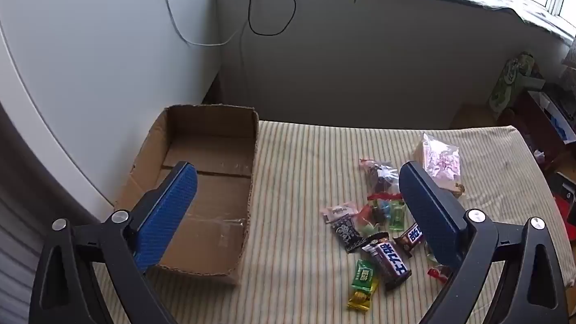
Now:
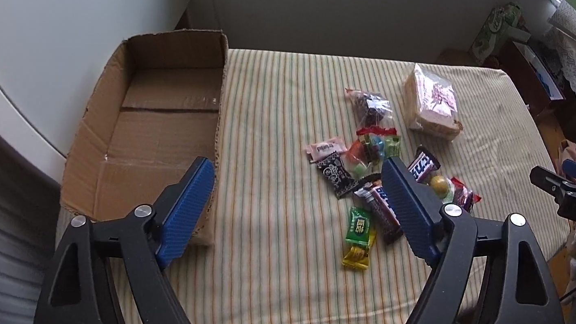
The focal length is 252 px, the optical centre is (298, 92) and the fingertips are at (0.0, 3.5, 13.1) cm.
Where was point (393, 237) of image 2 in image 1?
[392, 285]
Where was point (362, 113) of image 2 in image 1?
[373, 181]
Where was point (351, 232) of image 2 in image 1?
[356, 280]
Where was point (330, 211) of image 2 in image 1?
[340, 263]
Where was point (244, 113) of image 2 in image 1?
[272, 180]
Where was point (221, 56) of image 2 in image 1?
[252, 129]
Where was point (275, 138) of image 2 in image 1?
[297, 202]
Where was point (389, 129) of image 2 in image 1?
[396, 194]
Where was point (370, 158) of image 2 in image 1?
[377, 219]
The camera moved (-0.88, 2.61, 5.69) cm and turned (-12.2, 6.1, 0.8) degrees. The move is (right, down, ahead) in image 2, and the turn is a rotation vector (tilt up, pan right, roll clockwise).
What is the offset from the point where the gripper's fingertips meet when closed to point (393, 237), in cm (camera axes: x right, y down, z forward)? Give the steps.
Match in image 1: (392, 285)
Lens distortion: too large to triangulate
Depth ~ 21.6 cm
Right of the camera ~ 9.8 cm
Down from the camera ~ 15.0 cm
From the fingertips = (right, down, depth) - fingertips = (9.8, 15.0, 21.6) - (0.0, 3.5, 13.1) = (9.8, 11.5, 8.5) cm
Between the fingers? no
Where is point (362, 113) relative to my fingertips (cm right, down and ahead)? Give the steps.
Match in image 1: (373, 181)
Lens distortion: too large to triangulate
Depth ~ 31.0 cm
Right of the camera ~ 8.2 cm
Down from the camera ~ 2.6 cm
From the fingertips = (right, down, depth) - fingertips = (8.2, 2.6, 31.0) - (0.0, 3.5, 13.1) = (8.2, -0.9, 17.9) cm
Between the fingers? no
